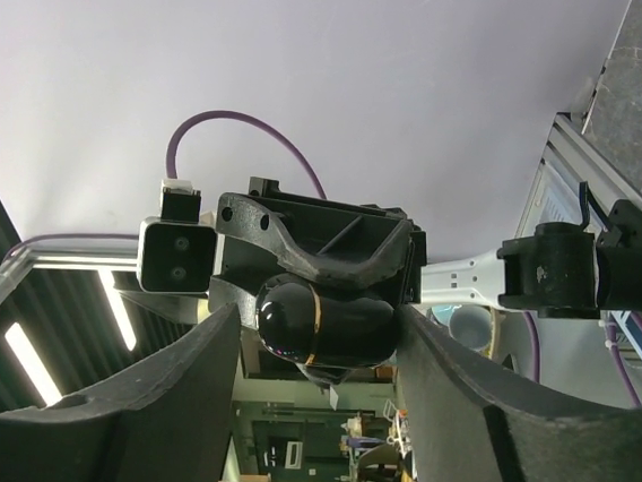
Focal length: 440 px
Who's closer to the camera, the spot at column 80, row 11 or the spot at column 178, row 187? the spot at column 178, row 187
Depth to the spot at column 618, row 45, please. approximately 508mm
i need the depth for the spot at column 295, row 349 approximately 131mm
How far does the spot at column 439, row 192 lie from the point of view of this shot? approximately 742mm
